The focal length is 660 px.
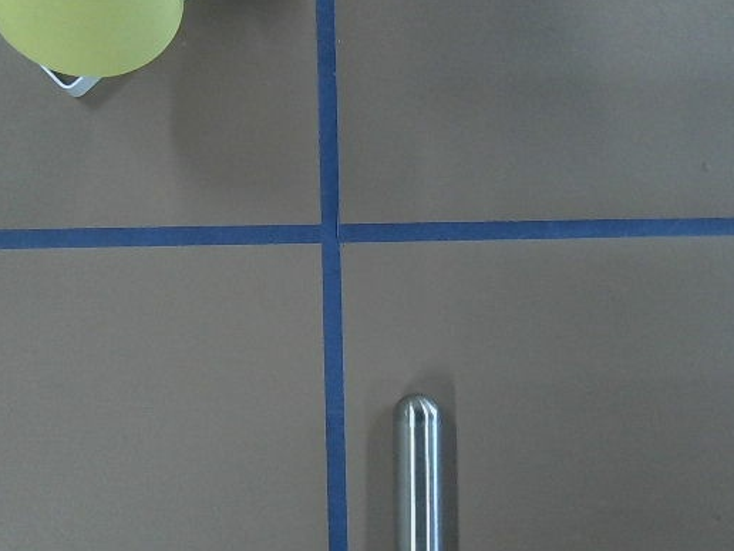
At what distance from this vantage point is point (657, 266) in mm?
367

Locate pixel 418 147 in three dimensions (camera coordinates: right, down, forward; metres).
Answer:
(0.027, -0.068, 0.355)

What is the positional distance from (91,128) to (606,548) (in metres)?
0.351

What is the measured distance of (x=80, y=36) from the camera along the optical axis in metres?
0.239

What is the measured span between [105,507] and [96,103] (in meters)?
0.207

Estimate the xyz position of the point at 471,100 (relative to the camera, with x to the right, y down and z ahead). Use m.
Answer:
(0.056, -0.093, 0.359)

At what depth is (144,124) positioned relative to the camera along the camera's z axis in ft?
1.114

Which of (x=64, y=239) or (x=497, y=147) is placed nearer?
(x=64, y=239)

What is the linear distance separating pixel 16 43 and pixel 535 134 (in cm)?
25.1

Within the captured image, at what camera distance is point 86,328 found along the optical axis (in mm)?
332

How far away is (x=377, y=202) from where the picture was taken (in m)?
0.351

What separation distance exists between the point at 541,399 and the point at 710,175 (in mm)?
154

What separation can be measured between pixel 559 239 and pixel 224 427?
0.669ft

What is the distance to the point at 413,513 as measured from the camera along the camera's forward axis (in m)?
0.340

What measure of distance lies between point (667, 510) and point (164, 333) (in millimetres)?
286

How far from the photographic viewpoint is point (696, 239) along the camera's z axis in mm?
370

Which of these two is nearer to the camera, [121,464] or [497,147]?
[121,464]

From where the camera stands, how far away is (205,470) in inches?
13.21

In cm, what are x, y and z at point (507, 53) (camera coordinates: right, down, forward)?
(7.5, -11.9, 36.2)

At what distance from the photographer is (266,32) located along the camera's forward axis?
0.348m

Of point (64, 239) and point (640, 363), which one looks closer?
point (64, 239)
